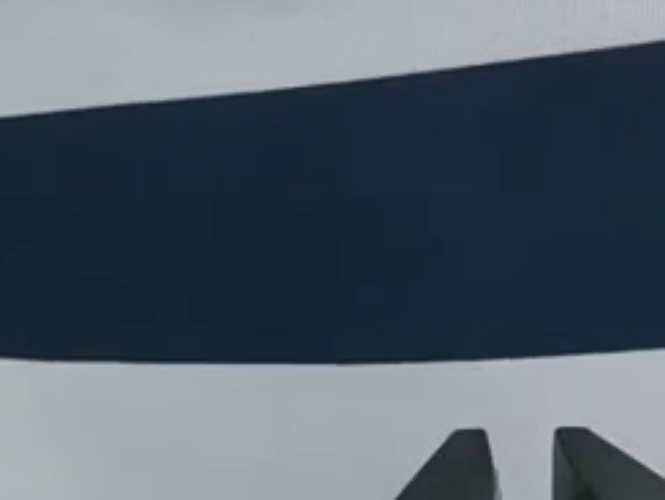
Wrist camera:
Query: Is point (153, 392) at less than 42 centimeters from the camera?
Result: Yes.
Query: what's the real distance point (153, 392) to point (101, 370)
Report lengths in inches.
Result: Just about 0.6 inches.
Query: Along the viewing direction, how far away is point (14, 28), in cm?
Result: I'd say 18.3 centimeters.
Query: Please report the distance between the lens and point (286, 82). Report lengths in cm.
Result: Roughly 17.2 centimeters.
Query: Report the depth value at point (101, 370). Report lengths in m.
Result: It's 0.224 meters away.
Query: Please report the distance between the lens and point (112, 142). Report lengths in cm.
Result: I'd say 19.0 centimeters.
